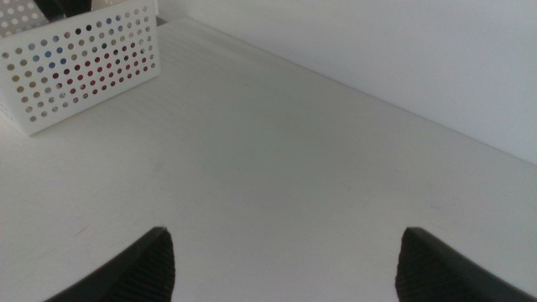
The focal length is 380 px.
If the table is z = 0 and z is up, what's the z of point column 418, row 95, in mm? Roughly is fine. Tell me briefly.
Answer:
It's 29 millimeters up.
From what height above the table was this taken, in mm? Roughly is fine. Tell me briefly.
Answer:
The camera is at 366 millimeters.
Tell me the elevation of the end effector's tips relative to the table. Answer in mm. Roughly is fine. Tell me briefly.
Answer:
The tips are 263 millimeters up.
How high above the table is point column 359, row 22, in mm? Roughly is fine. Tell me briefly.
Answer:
It's 114 millimeters up.
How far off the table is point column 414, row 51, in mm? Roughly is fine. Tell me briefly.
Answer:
It's 97 millimeters up.
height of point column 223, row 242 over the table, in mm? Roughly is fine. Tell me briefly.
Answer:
It's 0 millimeters up.
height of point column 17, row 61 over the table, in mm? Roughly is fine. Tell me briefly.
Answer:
Its height is 124 millimeters.
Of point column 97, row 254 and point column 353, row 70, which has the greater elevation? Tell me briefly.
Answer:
It's point column 353, row 70.
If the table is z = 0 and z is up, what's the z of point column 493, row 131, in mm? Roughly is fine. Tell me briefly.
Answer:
It's 19 millimeters up.
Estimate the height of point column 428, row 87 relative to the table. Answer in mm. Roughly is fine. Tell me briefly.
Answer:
It's 50 millimeters up.
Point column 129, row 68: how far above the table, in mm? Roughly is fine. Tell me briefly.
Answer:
It's 48 millimeters up.
